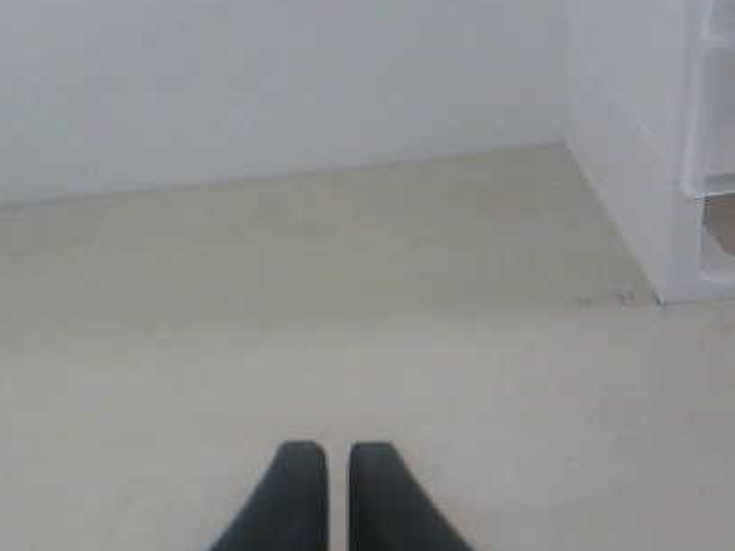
pixel (x=79, y=442) distance to camera: 0.400 metres
distance camera to pixel (x=95, y=22): 0.574 metres
pixel (x=299, y=20) camera depth: 0.580 metres
